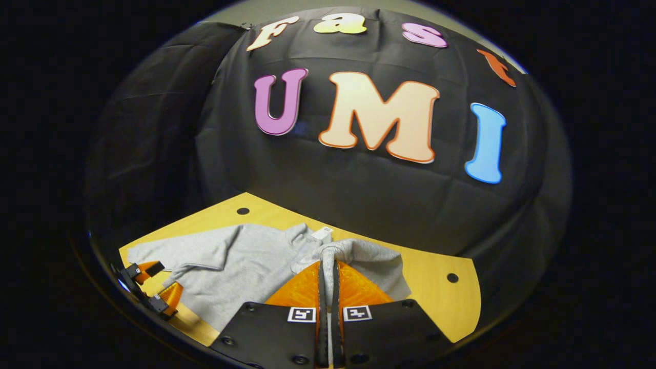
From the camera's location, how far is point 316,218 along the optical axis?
675 mm

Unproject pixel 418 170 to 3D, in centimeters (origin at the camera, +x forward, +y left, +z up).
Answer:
(46.4, -28.6, 6.7)

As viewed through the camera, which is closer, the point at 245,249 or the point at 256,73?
the point at 245,249

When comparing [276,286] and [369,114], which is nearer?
[276,286]

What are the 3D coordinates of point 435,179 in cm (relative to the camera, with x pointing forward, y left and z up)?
(44.9, -34.5, 3.6)

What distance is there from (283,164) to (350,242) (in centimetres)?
53.8

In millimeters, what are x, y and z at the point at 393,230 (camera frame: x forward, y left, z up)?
(559, -243, -176)

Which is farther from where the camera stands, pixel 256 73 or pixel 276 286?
pixel 256 73

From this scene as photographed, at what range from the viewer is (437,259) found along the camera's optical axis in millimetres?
463

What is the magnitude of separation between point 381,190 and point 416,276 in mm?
350

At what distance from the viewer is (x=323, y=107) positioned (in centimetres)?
49.3

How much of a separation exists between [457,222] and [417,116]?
1.447 ft

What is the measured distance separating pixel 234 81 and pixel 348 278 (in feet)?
3.29

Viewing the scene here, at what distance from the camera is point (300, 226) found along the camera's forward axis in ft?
1.89

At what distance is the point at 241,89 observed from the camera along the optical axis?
580 mm

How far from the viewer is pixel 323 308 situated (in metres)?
0.07

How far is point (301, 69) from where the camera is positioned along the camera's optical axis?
17.79 inches

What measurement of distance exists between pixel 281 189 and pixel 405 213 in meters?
0.51

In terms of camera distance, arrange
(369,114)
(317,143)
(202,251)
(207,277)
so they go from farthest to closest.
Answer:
(317,143) > (369,114) > (202,251) > (207,277)

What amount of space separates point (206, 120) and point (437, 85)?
1.19 meters

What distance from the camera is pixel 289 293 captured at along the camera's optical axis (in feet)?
0.26

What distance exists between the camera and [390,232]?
22.30 inches

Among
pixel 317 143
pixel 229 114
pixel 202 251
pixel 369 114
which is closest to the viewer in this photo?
pixel 202 251
